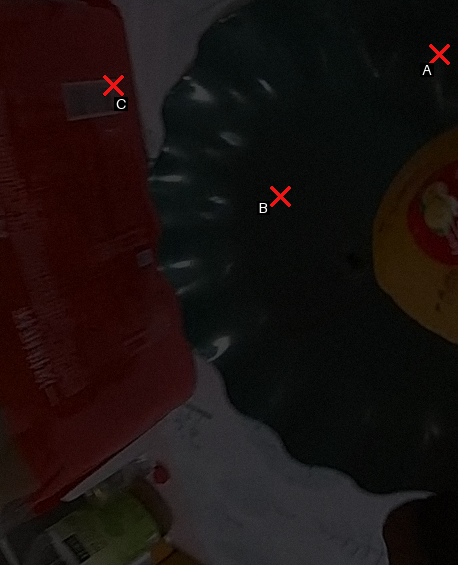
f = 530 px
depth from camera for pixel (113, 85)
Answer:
302mm
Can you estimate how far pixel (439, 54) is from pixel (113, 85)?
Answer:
203mm
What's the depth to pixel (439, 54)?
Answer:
166mm
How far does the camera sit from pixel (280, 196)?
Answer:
251mm
